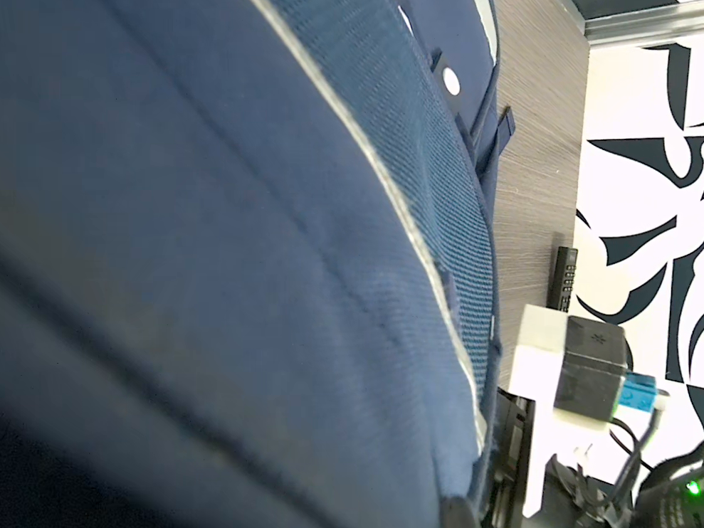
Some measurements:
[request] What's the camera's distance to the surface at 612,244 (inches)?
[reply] 27.2in
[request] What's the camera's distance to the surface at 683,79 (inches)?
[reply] 24.6in
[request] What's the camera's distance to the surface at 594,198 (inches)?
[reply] 27.8in
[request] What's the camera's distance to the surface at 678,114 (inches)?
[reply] 24.8in
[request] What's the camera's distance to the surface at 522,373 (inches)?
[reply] 7.8in
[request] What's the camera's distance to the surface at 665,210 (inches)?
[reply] 25.2in
